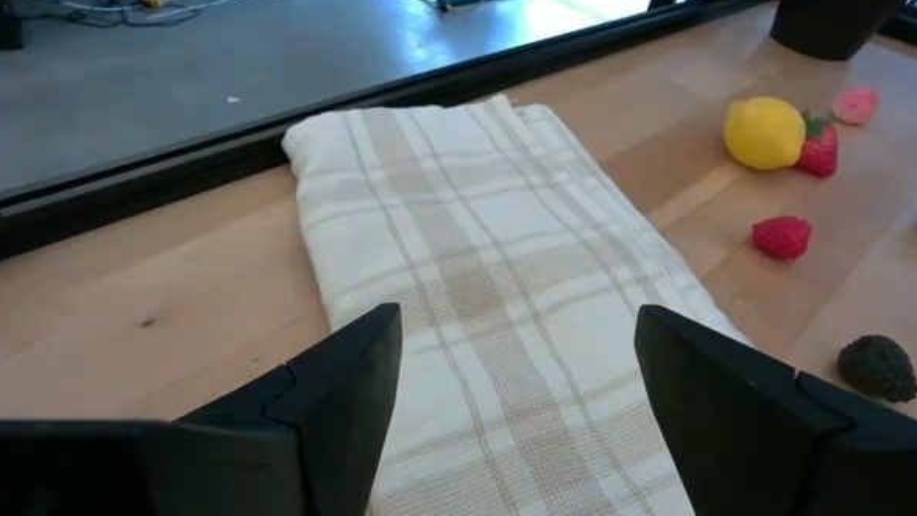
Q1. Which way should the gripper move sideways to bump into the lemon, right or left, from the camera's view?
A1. right

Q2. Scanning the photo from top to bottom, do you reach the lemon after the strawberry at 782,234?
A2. no

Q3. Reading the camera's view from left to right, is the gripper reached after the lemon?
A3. no

